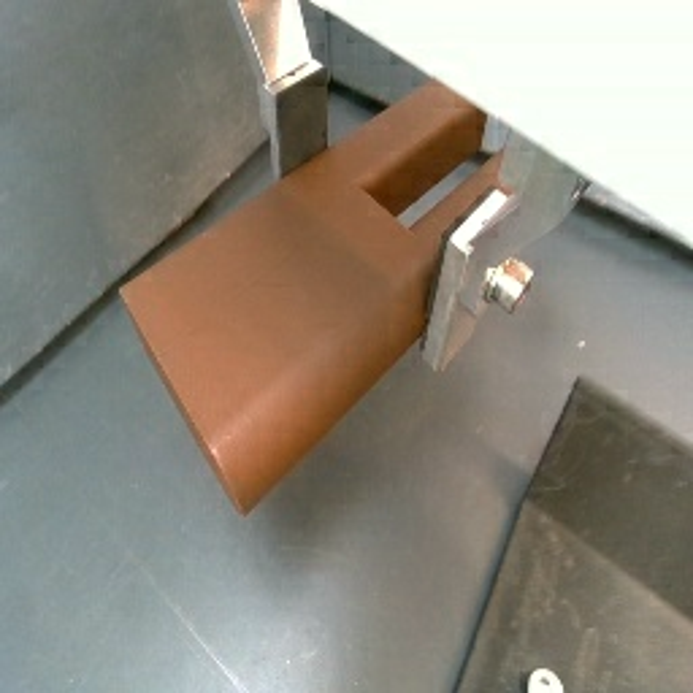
[INFO] the surface at column 553, row 561 distance to camera (cm): 15.3
[INFO] distance from camera to the surface at column 439, row 169 (cm): 18.3
[INFO] sensor-to-surface at column 74, row 161 distance (cm): 20.9
[INFO] distance from camera to the surface at column 626, row 285 (cm): 22.3
